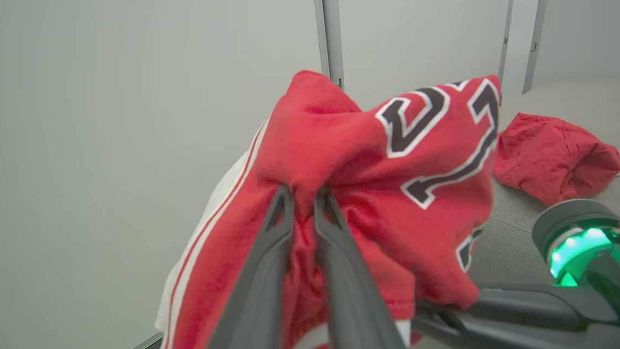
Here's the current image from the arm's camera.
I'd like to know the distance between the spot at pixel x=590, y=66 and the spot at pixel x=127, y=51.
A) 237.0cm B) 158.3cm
B
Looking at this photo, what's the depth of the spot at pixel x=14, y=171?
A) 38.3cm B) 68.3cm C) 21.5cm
A
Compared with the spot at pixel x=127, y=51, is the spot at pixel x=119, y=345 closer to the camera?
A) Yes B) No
B
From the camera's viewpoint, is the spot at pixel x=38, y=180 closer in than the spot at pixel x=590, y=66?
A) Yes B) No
A
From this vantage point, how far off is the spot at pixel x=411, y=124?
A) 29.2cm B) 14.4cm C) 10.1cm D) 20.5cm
C
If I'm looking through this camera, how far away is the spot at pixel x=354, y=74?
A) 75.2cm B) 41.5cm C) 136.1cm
A
